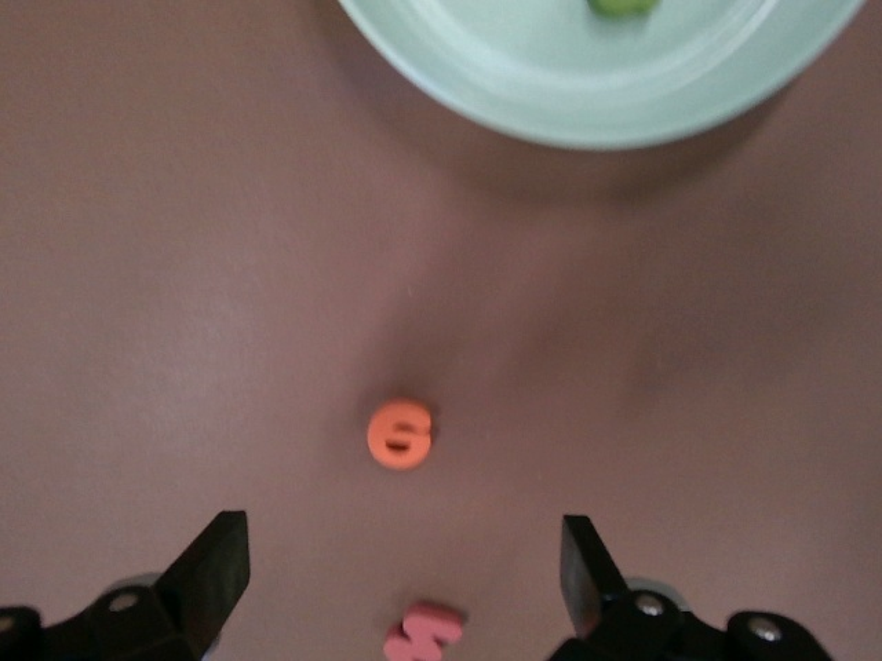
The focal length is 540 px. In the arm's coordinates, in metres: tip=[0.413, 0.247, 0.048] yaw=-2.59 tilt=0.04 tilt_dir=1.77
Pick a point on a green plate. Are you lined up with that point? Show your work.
Green plate: pixel (549, 72)
Spot straight below the gripper: (417, 463)
Gap right in the image: about 0.050 m
Gap up in the image: about 0.146 m
Image right, in the arm's axes = (cos(yaw), sin(yaw)) = (cos(-2.59), sin(-2.59)) = (-0.852, -0.524)
Image up, in the arm's axes = (-sin(yaw), cos(yaw)) = (0.524, -0.852)
Move = gap right * image right + gap up * image up = 0.050 * (-0.852, -0.524) + 0.146 * (0.524, -0.852) = (0.034, -0.151) m
Target = tip + move = (0.413, 0.247) + (0.034, -0.151) = (0.447, 0.096) m
Distance to move = sqrt(0.034^2 + (-0.151)^2) = 0.155 m
Lined up (within 0.02 m)? 0.155 >= 0.02, so no
